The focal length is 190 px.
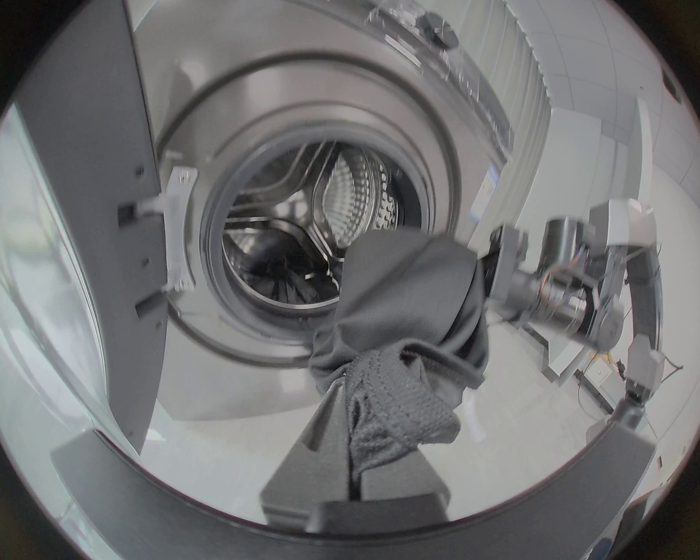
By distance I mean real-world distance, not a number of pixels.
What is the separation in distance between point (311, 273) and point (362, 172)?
0.332 meters

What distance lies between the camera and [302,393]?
1.288 ft

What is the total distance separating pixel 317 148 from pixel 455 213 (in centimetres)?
34.6

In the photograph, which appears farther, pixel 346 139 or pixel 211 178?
pixel 346 139

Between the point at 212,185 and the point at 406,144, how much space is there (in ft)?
0.725

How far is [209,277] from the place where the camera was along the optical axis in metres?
0.177

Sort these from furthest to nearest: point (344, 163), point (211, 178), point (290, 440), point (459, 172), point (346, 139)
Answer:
point (344, 163) → point (290, 440) → point (459, 172) → point (346, 139) → point (211, 178)

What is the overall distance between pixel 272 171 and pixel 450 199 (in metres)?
0.380

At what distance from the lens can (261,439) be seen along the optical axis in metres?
0.319

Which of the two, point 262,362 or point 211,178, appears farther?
point 262,362

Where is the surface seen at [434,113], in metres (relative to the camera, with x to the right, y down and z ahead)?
(0.106, -0.209, 0.178)

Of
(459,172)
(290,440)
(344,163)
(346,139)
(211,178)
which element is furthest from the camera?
(344,163)

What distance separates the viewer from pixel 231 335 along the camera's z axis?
24.1 cm

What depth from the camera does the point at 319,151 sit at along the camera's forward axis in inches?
15.81

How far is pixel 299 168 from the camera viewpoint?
1.313ft

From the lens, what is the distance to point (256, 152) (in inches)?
5.44

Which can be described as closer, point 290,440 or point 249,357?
point 249,357

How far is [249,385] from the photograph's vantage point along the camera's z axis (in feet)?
0.981

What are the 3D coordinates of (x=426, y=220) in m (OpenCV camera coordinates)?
(0.119, -0.091, 0.273)

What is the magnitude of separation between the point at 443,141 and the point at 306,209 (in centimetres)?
35.1

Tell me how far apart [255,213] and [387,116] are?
1.208ft

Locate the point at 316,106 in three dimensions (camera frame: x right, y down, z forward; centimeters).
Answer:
(-3.2, -16.6, 14.1)

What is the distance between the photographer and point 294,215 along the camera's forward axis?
461 mm
